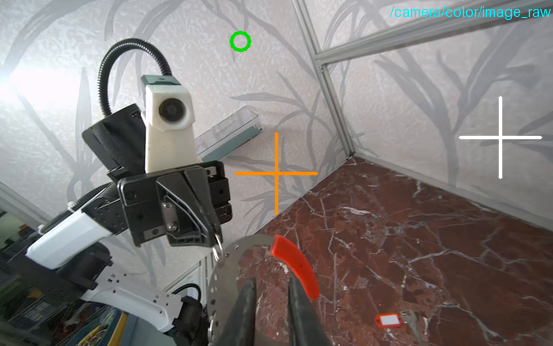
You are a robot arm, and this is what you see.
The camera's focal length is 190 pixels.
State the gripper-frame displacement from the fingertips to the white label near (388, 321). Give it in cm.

Right: 24.0 cm, down: 32.9 cm, forward: 15.7 cm.

